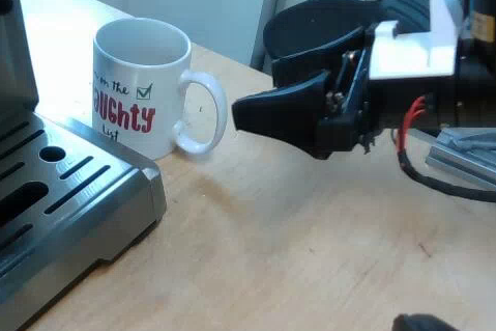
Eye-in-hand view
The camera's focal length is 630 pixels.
Operator: If the image were mistakenly rotated 180 degrees, which side of centre would the white mug at (143,75) land on, left or right?
Robot: right
Operator: Would tapping the white mug at (143,75) from the right move it closer to the middle of the image?
Robot: no
